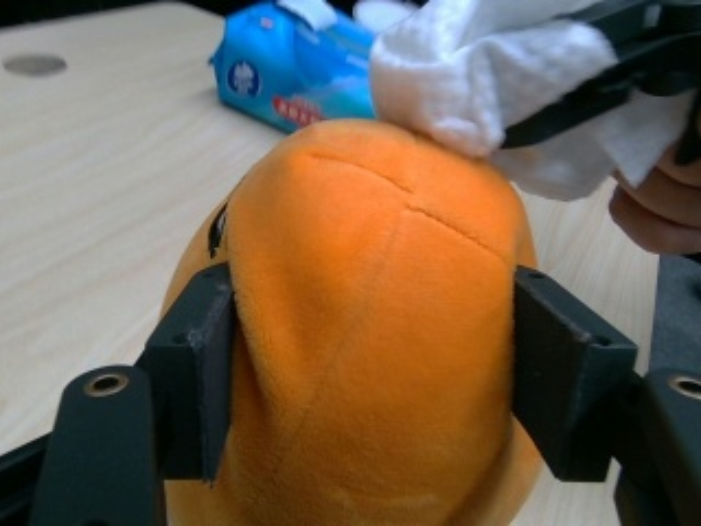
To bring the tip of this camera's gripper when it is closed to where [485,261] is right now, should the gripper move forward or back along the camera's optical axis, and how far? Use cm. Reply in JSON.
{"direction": "back", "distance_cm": 2.7}

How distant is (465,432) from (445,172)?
4.6cm

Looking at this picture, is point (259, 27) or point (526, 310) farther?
point (259, 27)

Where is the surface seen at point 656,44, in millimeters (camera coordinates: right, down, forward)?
(64, -46, 103)

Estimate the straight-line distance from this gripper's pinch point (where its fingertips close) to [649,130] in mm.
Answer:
87

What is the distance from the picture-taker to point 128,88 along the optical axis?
0.395 m

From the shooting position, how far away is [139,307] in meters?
0.230

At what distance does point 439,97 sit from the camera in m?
0.100

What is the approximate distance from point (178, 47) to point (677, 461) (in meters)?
0.534

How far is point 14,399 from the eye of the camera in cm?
18.4

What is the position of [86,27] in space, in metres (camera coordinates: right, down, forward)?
(-0.275, -0.245, 0.477)

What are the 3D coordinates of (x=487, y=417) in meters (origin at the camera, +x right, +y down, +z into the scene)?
(0.024, 0.028, 0.086)

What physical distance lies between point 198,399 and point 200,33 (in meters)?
0.545

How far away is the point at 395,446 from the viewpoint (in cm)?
7.9

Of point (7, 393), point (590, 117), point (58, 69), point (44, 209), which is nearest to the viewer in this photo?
point (590, 117)

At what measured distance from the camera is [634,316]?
29.6 cm

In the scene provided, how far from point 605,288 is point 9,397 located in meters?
0.330

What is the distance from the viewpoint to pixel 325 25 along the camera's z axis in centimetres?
36.9

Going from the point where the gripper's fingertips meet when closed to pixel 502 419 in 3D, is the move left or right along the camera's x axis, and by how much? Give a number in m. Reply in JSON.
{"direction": "right", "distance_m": 0.025}

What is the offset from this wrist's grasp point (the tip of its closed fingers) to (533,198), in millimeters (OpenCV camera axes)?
(139, -58, 266)

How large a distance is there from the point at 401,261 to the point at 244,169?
0.277 meters

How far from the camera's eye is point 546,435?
0.263 ft

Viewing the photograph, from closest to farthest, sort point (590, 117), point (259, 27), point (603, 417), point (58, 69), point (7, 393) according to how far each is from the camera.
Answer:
point (603, 417)
point (590, 117)
point (7, 393)
point (259, 27)
point (58, 69)

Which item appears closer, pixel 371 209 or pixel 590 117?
pixel 371 209

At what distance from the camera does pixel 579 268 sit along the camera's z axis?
323 millimetres

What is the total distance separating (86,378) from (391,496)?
52mm

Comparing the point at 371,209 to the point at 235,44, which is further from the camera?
the point at 235,44
